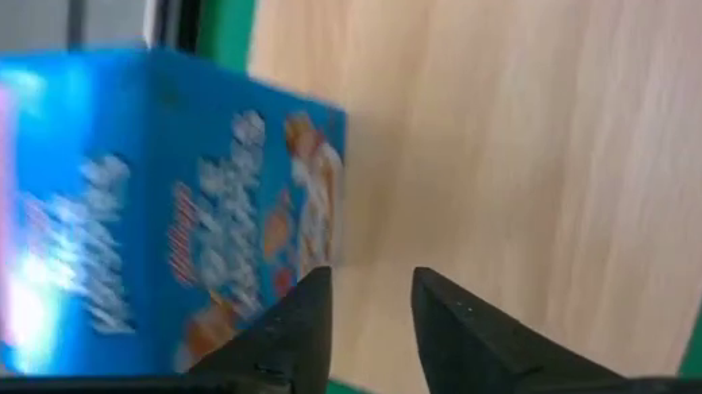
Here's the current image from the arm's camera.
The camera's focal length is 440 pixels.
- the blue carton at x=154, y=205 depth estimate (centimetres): 8.4
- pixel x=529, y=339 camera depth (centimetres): 6.9
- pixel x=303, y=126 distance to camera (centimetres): 14.9
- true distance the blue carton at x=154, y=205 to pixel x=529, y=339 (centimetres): 7.1
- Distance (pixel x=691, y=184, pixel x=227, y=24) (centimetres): 23.5
